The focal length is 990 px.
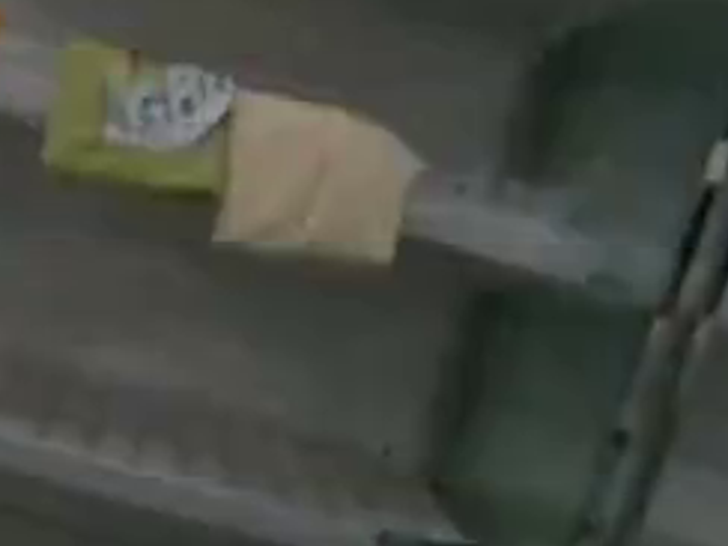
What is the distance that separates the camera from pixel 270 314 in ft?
4.654

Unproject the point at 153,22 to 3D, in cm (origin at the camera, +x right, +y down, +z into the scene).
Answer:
(-29.7, -35.0, 138.3)

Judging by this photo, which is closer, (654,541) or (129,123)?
(129,123)

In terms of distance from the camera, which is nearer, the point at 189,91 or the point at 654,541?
the point at 189,91

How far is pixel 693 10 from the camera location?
44.95 inches

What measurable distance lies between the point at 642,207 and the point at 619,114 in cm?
17.2

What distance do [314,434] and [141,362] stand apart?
27.1 centimetres

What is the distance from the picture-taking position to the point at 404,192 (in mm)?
1068

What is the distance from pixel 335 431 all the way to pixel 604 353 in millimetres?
478

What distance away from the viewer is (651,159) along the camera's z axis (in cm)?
112.4

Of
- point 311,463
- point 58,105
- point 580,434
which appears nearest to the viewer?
point 58,105

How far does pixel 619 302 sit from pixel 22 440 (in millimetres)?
643

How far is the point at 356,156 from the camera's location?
1.057 metres

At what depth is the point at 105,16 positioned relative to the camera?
1.369 metres

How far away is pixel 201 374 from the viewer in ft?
4.618

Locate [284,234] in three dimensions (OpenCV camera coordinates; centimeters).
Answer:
(-8.5, -3.9, 103.4)

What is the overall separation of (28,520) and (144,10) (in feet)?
2.427

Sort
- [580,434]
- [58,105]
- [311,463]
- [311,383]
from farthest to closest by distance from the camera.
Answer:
[311,383]
[311,463]
[580,434]
[58,105]

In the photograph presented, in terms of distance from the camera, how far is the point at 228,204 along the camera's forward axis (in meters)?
1.010

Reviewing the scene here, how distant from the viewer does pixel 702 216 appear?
101.3 cm

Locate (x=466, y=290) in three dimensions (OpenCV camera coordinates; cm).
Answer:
(13.7, 2.8, 146.2)

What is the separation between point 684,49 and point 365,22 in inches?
18.45

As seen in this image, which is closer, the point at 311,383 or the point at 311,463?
the point at 311,463
